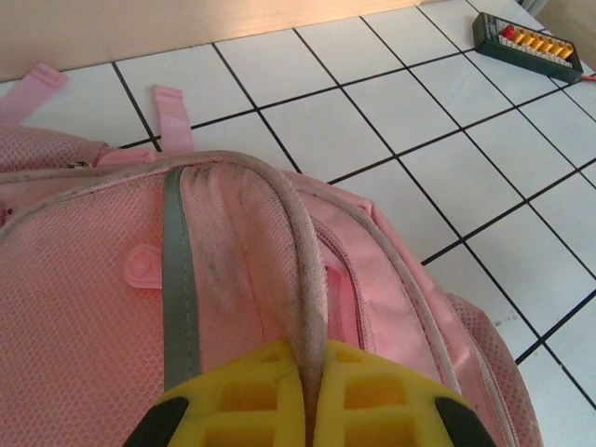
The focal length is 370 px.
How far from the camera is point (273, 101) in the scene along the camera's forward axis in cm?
35.9

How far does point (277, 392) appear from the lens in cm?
6.8

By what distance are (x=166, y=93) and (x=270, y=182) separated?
0.259m

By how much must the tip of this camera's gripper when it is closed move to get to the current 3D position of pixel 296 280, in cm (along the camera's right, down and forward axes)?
(-0.1, -2.0, 0.4)

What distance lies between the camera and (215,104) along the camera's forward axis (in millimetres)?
341

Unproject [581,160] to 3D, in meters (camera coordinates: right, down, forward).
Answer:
(0.327, -0.074, 0.417)

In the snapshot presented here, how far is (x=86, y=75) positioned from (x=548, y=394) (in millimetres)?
461

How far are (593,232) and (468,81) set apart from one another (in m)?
0.217

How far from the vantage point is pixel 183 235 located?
19.3 centimetres

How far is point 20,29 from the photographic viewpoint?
0.917 feet

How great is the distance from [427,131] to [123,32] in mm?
306

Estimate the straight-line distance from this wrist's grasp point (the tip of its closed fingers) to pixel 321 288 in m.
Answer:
0.019

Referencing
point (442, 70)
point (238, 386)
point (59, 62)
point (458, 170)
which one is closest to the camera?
point (238, 386)

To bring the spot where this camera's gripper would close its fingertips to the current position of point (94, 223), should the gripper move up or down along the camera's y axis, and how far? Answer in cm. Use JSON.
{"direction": "up", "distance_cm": 3.5}

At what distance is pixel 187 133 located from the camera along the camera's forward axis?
31.9 centimetres

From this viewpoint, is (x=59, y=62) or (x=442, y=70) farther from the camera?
(x=442, y=70)

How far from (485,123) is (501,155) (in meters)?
0.046

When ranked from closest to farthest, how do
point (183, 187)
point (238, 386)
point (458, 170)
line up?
1. point (238, 386)
2. point (183, 187)
3. point (458, 170)

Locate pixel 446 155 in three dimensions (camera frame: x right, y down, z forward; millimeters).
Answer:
(153, -71, 374)

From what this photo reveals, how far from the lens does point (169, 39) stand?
35.0cm

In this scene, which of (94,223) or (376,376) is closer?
(376,376)

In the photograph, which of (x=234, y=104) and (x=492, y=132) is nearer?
(x=234, y=104)

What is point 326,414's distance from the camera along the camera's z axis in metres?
0.060

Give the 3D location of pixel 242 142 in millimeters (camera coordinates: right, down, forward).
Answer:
(-48, -74, 328)

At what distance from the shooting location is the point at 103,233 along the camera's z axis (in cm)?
21.7

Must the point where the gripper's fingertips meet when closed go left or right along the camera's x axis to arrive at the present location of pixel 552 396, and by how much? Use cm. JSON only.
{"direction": "right", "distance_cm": 19.2}

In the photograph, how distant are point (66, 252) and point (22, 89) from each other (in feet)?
0.601
